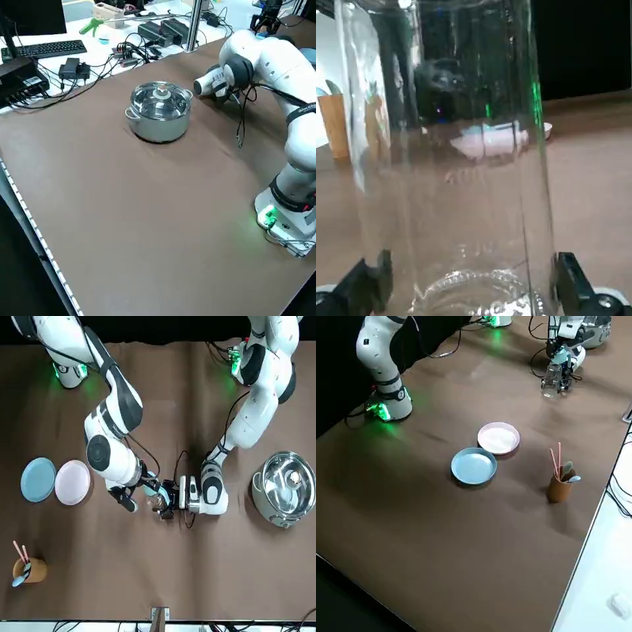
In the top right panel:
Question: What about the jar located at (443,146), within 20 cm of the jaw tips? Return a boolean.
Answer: True

